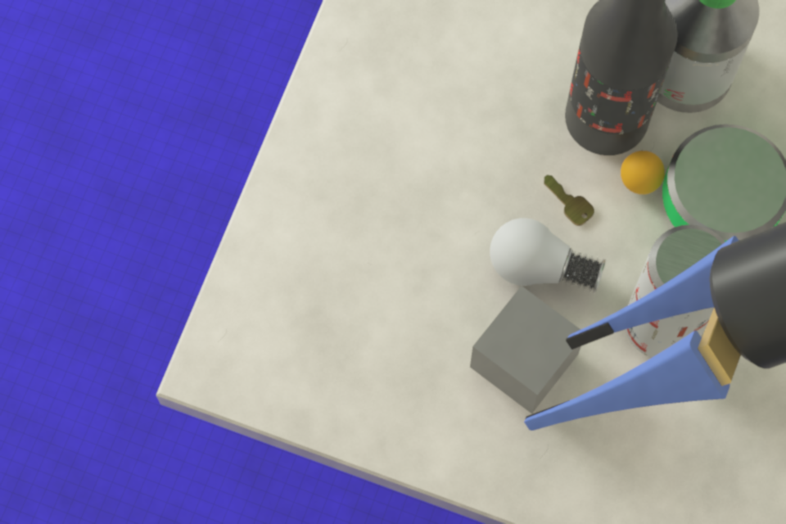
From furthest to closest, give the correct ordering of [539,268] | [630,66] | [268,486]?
[268,486], [539,268], [630,66]

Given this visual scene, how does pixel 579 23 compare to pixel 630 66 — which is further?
pixel 579 23

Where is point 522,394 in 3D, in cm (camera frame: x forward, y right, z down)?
(119.2, 8.6, 8.7)

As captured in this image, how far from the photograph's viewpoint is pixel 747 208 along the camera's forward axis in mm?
1226

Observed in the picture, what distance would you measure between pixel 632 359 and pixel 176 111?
1.100m

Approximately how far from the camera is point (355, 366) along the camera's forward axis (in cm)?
122.9

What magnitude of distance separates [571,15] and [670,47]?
0.178 meters

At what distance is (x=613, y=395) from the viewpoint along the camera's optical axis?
0.902 meters

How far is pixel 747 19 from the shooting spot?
3.901 feet

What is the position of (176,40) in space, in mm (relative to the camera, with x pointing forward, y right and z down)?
(2242, -268, -275)

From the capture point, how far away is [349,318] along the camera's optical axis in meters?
1.239

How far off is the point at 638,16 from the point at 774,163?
0.640 feet

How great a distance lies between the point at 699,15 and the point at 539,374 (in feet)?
0.839

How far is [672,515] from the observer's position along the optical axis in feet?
3.925

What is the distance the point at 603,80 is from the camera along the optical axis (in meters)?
1.164

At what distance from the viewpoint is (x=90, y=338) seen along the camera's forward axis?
2.122m

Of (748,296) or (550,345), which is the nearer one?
(748,296)
